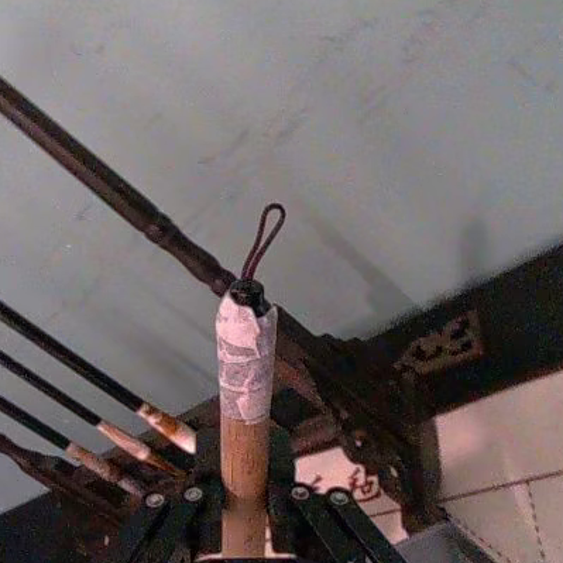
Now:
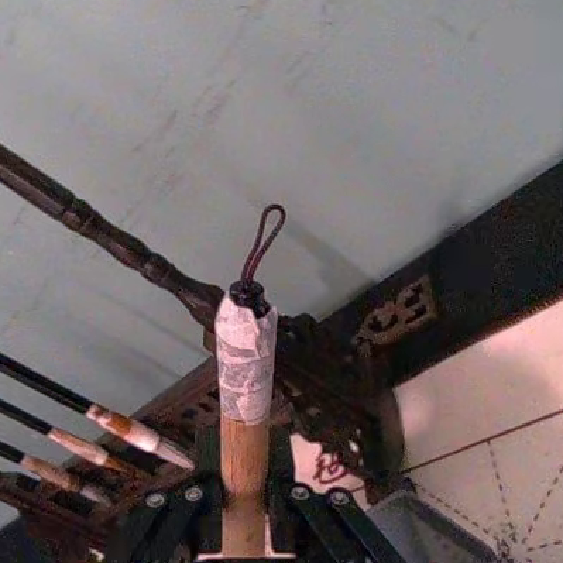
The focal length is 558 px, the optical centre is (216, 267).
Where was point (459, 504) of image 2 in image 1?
[493, 540]
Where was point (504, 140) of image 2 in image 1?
out of view
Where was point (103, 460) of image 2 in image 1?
[145, 456]
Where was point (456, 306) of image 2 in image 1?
[503, 345]
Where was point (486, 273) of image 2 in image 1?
[536, 315]
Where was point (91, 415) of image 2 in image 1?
[141, 413]
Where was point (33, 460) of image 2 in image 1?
[77, 448]
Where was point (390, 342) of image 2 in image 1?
[433, 372]
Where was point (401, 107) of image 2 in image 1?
[469, 147]
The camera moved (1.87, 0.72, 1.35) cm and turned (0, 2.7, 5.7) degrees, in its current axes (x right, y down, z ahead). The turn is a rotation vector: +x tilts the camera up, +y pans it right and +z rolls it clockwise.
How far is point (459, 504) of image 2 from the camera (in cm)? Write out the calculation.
Same point in image 1: (493, 540)
Lens distortion: small
With the camera's turn undone = (493, 540) rotated by (0, -2.7, -5.7) degrees = (486, 507)
Parallax in x = 486 - 459 = 27 px
Pixels from centre = 486 - 216 = 270 px
Depth = (focal length · move right - pixels from centre · move ahead) / parallax = (558 · 1.87 - 270 · 1.35) / 27 = (1043.46 - 364.5) / 27 = 678.96 / 27 = 25.1 cm
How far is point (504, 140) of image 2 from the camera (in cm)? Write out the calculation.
Same point in image 1: out of view, so can't triangulate
Depth by eye ≈ 31.6 cm
